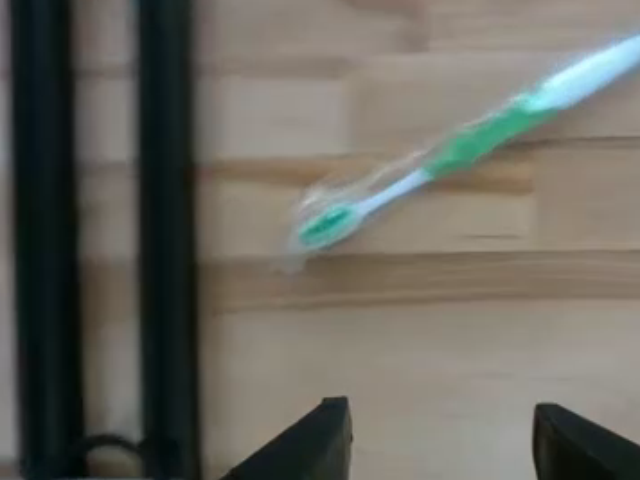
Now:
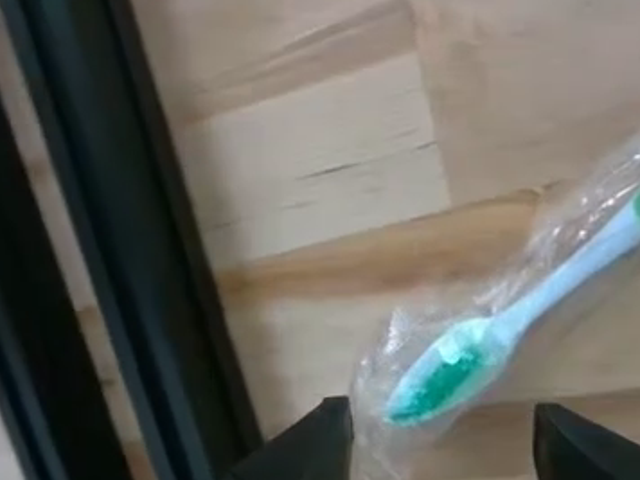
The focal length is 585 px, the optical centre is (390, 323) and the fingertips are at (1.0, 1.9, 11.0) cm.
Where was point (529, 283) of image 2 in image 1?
[371, 193]
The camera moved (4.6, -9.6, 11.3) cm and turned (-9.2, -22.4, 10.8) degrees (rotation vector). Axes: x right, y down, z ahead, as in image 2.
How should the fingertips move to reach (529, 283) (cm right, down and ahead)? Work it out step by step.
Match in image 1: (371, 193)
Lens distortion: small
With the camera's turn undone = (371, 193) rotated by (9.2, 22.4, -10.8) degrees = (576, 61)
Parallax in y = 61 - 283 = -222 px
Pixels from centre = 61 - 323 = -262 px
Depth = (focal length * move down - pixels from centre * move ahead) / parallax = (585 * (-9.6) - (-262) * 11.3) / (-222) = (-5616 - (-2960.6)) / (-222) = -2655.4 / (-222) = 12.0 cm
Right of the camera = (x - centre x) * depth / focal length = (529 - 390) * 12.0 / 585 = 2.9 cm
Down from the camera = (y - centre y) * depth / focal length = (283 - 323) * 12.0 / 585 = -0.8 cm
Offset = (right, down, depth) - fingertips = (2.9, -0.8, 12.0) - (1.0, 1.9, 11.0) = (1.9, -2.7, 1.0) cm
Between the fingers? no
